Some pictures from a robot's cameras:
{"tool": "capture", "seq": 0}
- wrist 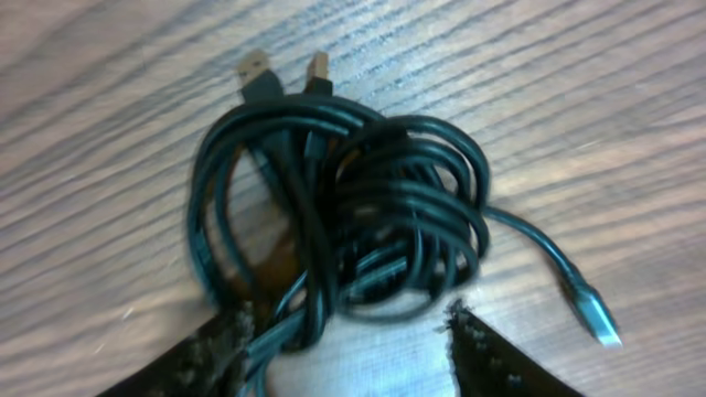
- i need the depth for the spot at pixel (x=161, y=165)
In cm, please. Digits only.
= 14.0
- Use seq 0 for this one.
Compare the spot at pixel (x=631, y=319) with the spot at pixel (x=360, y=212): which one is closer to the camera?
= spot at pixel (x=360, y=212)
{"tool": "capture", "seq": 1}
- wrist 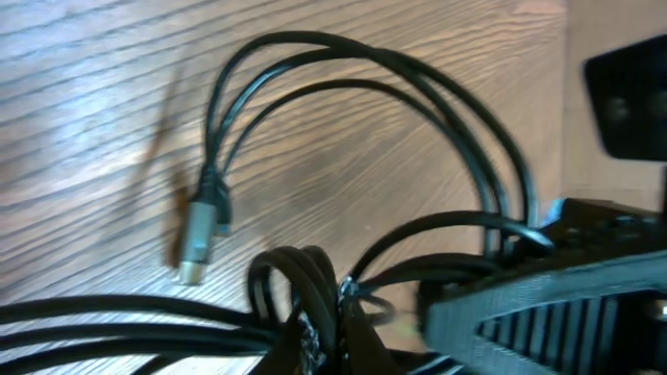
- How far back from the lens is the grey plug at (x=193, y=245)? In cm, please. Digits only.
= 18.5
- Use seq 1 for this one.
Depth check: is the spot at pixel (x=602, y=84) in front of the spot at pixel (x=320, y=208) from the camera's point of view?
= yep
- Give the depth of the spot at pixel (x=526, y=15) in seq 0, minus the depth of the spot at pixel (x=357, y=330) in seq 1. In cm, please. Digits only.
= 7.0
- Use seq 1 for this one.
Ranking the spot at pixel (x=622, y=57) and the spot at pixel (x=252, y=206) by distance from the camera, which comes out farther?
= spot at pixel (x=252, y=206)
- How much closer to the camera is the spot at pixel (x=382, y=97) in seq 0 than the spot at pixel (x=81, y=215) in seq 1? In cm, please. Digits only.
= 2.3
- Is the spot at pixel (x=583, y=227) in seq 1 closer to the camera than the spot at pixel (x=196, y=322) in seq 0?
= yep
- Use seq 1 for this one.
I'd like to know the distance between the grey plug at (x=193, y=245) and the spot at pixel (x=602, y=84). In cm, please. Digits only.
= 20.0
